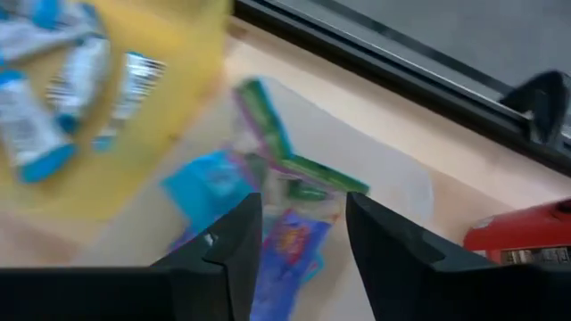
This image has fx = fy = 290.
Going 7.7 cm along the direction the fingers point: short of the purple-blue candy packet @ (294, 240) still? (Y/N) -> N
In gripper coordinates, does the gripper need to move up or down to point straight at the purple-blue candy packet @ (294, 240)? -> down
